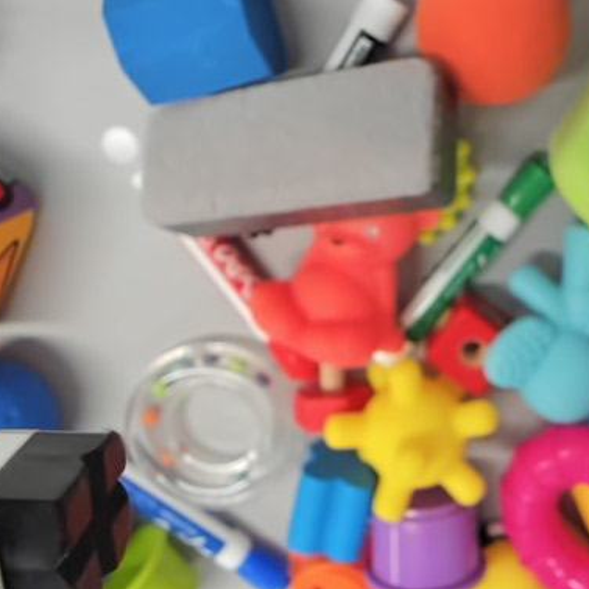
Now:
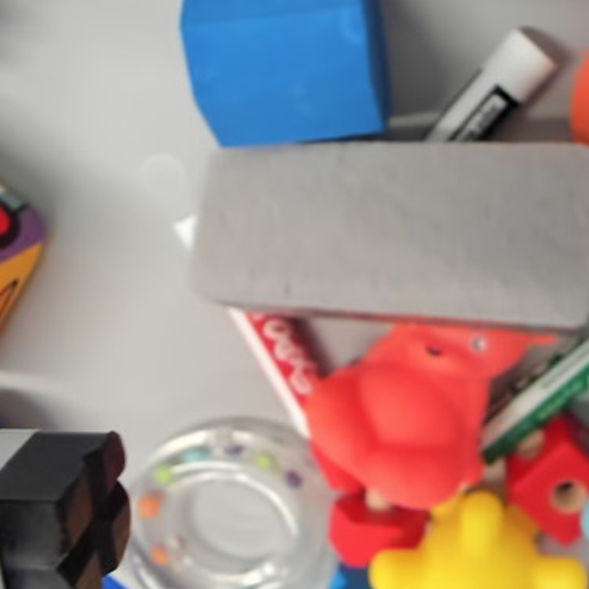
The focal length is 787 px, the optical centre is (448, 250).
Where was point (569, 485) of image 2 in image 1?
[475, 345]
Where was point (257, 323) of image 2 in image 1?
[208, 249]
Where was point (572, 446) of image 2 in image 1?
[471, 313]
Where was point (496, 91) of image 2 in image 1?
[362, 34]
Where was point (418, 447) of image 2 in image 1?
[339, 321]
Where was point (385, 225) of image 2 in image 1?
[279, 143]
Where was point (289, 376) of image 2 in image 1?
[240, 290]
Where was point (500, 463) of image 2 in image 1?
[423, 340]
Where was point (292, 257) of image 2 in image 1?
[214, 180]
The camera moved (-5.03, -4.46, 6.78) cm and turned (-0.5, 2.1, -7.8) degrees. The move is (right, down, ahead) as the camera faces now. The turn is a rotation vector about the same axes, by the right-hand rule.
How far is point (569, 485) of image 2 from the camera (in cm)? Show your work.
In image 1: (475, 345)
Lens distortion: small
With the camera's turn undone = (475, 345) rotated by (0.5, -2.1, 7.8) degrees = (434, 339)
Parallax in y = 339 - 485 = -146 px
Pixels from centre = 339 - 250 = 89 px
Depth = (focal length * move down - pixels from centre * move ahead) / parallax = (787 * (-4.46) - 89 * 6.78) / (-146) = (-3510.02 - 603.42) / (-146) = -4113.44 / (-146) = 28.2 cm
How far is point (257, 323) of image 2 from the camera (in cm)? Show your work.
In image 1: (208, 249)
Lens distortion: small
With the camera's turn undone = (208, 249) rotated by (0.5, -2.1, 7.8) degrees = (179, 207)
Parallax in y = 207 - 323 = -116 px
Pixels from centre = 207 - 250 = -43 px
Depth = (focal length * move down - pixels from centre * move ahead) / parallax = (787 * (-4.46) - (-43) * 6.78) / (-116) = (-3510.02 - (-291.54)) / (-116) = -3218.48 / (-116) = 27.7 cm
